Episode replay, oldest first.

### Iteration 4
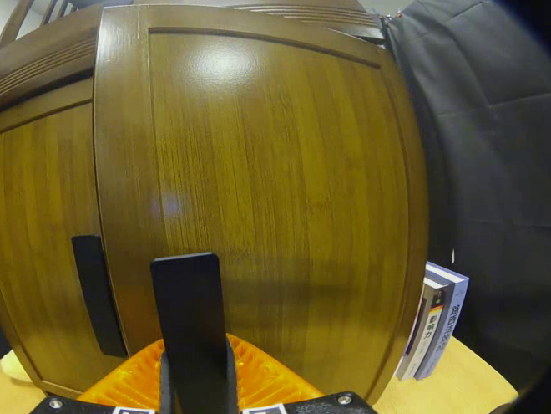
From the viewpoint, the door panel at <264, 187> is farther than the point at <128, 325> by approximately 4.7 cm.
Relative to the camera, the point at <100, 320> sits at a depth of 17.9 cm.
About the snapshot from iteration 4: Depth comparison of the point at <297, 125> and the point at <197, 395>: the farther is the point at <297, 125>.

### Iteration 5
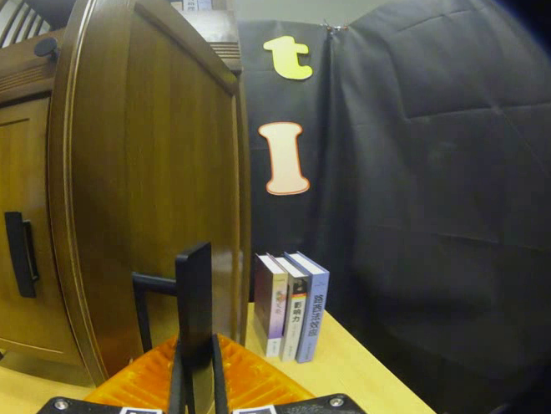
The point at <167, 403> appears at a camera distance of 6.2 cm.
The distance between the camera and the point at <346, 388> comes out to 41.6 cm.
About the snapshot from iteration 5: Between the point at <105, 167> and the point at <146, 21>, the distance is 13.1 cm.
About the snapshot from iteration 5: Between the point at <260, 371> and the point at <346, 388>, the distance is 49.3 cm.

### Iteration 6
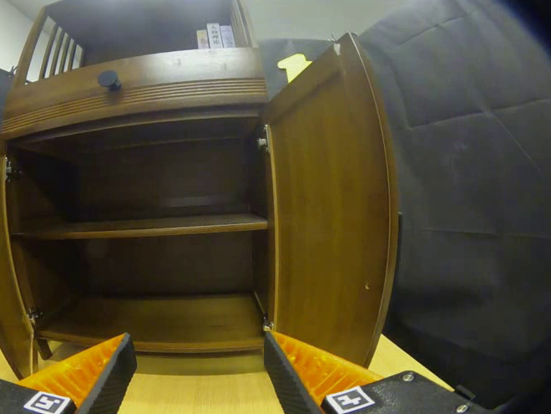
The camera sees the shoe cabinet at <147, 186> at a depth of 66.6 cm.

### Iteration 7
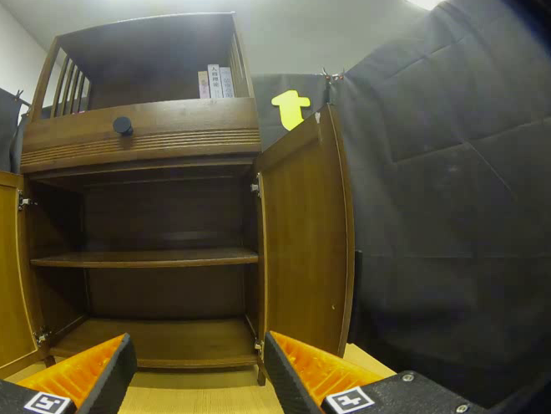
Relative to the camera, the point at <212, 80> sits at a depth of 78.7 cm.
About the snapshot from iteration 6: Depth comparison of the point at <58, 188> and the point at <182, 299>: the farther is the point at <182, 299>.
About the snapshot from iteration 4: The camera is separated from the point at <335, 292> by 21.2 cm.
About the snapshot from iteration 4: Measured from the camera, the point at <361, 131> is 21.8 cm away.
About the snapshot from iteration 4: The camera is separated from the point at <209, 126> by 16.0 cm.
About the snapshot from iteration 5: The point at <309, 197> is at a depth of 111.3 cm.
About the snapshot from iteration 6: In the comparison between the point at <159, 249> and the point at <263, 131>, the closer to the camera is the point at <263, 131>.
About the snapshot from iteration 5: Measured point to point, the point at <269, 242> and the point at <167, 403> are 104.4 cm apart.
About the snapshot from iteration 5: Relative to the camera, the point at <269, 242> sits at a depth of 110.2 cm.
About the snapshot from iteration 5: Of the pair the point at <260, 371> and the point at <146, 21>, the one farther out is the point at <146, 21>.
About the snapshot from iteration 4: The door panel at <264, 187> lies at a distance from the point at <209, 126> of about 5.7 cm.
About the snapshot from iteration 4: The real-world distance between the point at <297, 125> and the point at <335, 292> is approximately 15.1 cm.
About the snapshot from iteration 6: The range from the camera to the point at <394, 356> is 51.3 cm.
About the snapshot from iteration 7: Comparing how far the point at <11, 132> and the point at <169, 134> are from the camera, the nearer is the point at <169, 134>.
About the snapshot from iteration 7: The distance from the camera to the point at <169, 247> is 74.1 cm.
